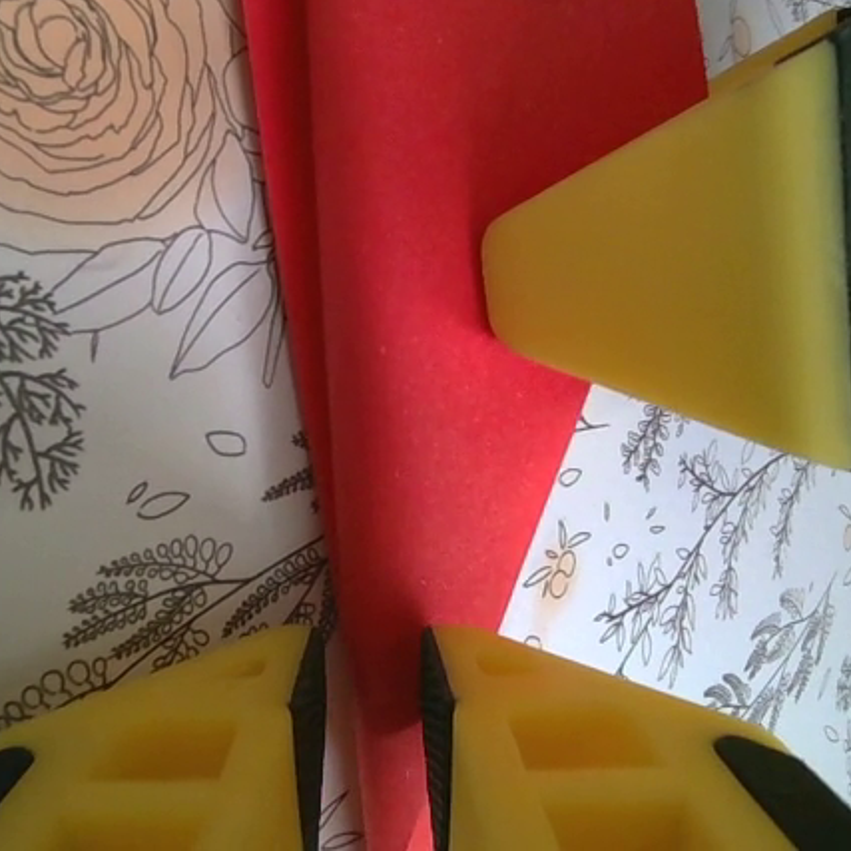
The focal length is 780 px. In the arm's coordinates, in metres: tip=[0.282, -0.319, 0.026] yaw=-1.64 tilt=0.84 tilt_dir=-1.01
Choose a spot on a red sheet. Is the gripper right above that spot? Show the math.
Red sheet: pixel (457, 44)
Going straight down, the gripper lands at: (351, 649)
Offset right in the image ≈ 0.012 m
Offset up in the image ≈ 0.076 m
Image right, in the arm's axes = (cos(yaw), sin(yaw)) = (cos(-1.64), sin(-1.64)) = (-0.069, -0.998)
Image up, in the arm's axes = (-sin(yaw), cos(yaw)) = (0.998, -0.069)
Move = offset right · image right + offset up · image up = 0.012 · (-0.069, -0.998) + 0.076 · (0.998, -0.069) = (0.075, -0.017) m
Target = tip + move = (0.282, -0.319) + (0.075, -0.017) = (0.357, -0.336) m
Distance to move = √(0.075² + (-0.017)²) = 0.077 m
Lined up (within 0.02 m)? 0.077 ≥ 0.02, so no
